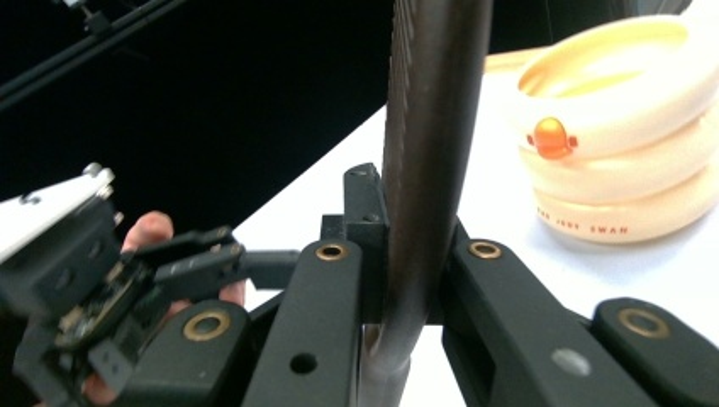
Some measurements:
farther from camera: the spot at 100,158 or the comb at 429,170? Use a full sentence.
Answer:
In terms of distance to the camera, between the spot at 100,158 and the comb at 429,170 the larger belongs to the spot at 100,158.
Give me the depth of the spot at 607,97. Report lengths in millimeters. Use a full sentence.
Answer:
From the lens, the spot at 607,97 is about 167 mm away.
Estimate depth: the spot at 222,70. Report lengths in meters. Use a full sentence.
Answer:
The depth of the spot at 222,70 is 1.094 m.
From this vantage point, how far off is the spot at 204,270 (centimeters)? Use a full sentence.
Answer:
The estimated depth of the spot at 204,270 from the camera is 18.8 cm.
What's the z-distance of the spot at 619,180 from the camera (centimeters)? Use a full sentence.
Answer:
The spot at 619,180 is at a depth of 18.5 cm.
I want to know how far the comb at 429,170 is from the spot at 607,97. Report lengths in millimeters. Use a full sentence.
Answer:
Measured in 3D, the distance from the comb at 429,170 to the spot at 607,97 is 157 mm.
